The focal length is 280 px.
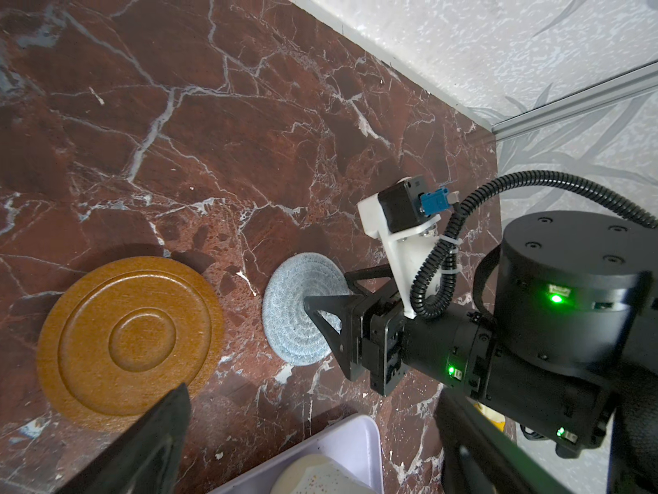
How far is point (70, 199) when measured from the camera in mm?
172

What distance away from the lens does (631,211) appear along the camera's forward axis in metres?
0.16

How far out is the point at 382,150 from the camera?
1.266 ft

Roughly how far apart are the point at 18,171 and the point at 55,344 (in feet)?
0.33

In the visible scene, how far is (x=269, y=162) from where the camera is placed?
270 millimetres

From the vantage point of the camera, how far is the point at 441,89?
55.0 centimetres

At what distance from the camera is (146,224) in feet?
0.65

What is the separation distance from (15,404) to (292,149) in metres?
0.27

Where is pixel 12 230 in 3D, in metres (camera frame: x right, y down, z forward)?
(-0.190, -0.009, 0.154)

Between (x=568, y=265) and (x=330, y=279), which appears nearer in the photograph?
(x=568, y=265)

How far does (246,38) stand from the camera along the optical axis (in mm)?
264

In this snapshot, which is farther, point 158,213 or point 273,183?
point 273,183

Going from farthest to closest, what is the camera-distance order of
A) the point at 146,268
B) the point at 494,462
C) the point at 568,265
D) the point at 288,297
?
the point at 288,297 > the point at 146,268 > the point at 568,265 > the point at 494,462

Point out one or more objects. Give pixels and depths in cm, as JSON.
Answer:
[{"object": "amber coaster", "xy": [130, 338], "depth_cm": 18.3}]

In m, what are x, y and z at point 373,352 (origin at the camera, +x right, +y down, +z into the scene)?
(0.032, 0.073, 0.208)

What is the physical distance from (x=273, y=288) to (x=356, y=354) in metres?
0.09

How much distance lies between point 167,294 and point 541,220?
0.792 ft

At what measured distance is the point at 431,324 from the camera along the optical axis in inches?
8.06
